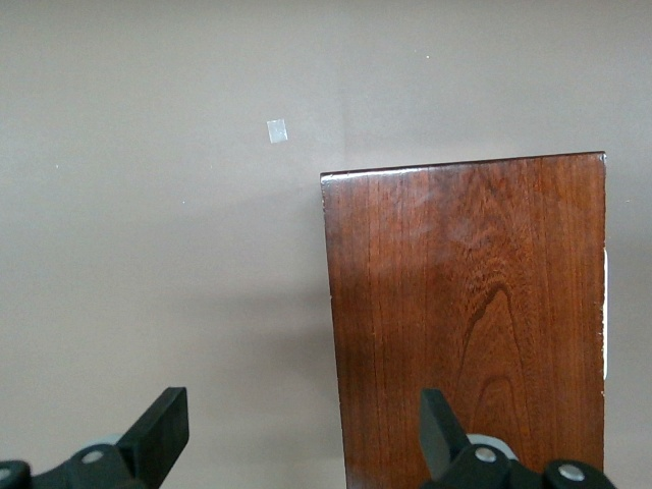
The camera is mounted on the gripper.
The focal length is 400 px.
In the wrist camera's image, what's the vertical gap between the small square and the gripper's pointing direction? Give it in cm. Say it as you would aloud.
Up: nineteen centimetres
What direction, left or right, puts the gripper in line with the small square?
Left
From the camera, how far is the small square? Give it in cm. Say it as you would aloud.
Fifty-four centimetres
